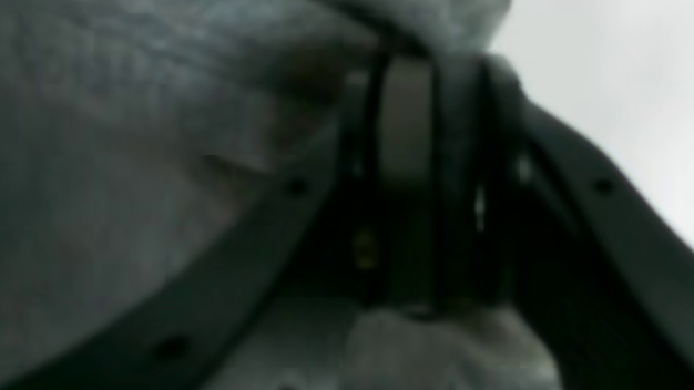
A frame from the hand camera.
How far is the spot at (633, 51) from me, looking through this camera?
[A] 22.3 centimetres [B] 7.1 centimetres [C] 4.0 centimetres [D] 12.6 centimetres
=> A
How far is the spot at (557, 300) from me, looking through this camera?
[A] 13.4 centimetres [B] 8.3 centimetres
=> B
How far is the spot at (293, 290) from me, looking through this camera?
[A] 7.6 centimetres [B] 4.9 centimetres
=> A
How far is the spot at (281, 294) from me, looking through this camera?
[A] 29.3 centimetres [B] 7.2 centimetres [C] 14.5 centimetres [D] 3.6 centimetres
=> B
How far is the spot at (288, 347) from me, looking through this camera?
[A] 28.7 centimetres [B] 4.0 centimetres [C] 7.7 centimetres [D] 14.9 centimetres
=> C
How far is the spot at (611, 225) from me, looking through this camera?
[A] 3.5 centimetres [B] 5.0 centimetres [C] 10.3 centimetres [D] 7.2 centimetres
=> D
